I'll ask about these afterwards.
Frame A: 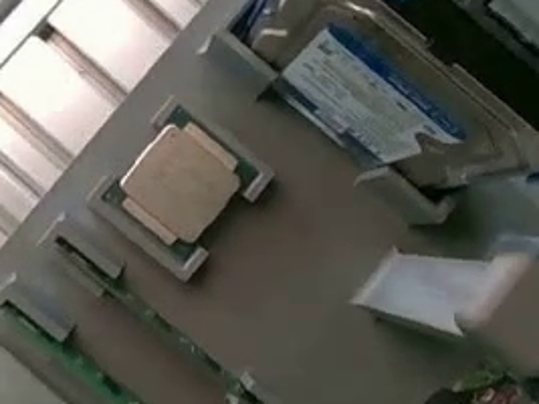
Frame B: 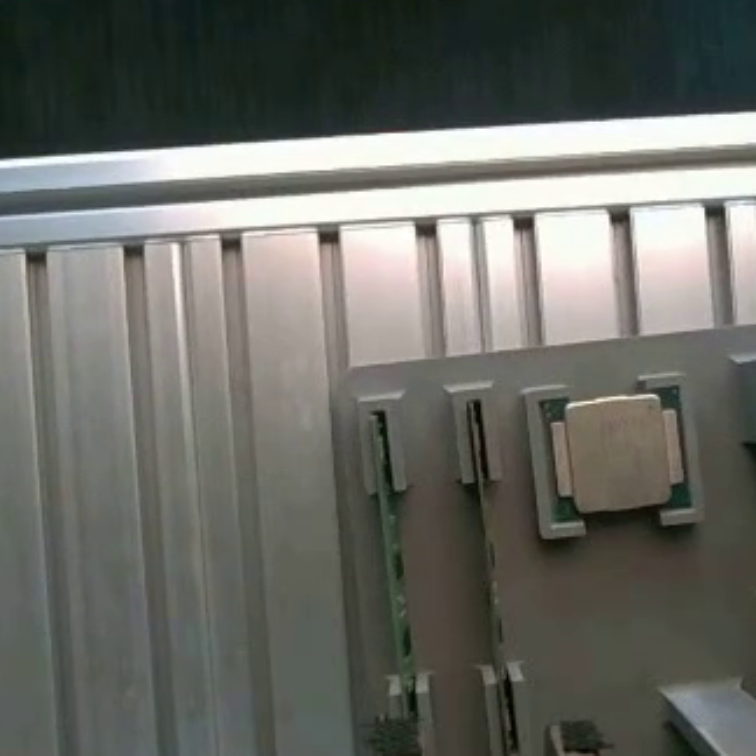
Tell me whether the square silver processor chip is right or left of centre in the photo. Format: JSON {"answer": "right"}
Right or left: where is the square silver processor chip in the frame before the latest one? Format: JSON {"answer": "left"}
